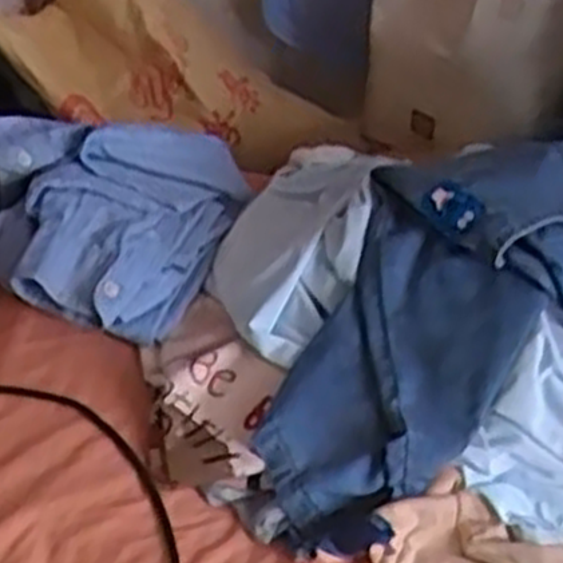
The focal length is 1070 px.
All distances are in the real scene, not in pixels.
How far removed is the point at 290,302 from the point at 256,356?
0.041 m

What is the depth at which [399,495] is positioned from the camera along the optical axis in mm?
618

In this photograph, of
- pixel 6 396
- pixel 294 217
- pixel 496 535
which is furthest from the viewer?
pixel 294 217

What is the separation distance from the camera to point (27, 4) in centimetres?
104.4

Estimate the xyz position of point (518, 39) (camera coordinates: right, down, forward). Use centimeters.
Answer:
(22.4, -22.8, 101.8)

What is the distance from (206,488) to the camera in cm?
64.3

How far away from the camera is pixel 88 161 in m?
0.767

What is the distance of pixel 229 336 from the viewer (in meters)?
0.693

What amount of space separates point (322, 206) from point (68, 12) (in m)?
0.368

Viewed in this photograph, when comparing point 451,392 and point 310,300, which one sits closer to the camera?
point 451,392

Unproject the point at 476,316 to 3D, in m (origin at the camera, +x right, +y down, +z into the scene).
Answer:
(0.118, 0.021, 0.641)

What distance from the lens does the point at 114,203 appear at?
745mm

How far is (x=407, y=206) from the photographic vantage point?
67.5 cm

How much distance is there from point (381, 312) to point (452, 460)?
0.341 feet

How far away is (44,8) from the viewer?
1022 mm

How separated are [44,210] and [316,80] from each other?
534 mm

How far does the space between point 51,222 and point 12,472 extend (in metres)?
0.173

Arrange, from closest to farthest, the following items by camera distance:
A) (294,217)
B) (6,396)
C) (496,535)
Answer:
(496,535), (6,396), (294,217)

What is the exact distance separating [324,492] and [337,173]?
0.861 ft

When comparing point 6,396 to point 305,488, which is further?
point 6,396

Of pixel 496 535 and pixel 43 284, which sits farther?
pixel 43 284

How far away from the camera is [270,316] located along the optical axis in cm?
68.0

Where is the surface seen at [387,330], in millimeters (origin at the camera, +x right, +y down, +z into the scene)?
(64, 30, 649)
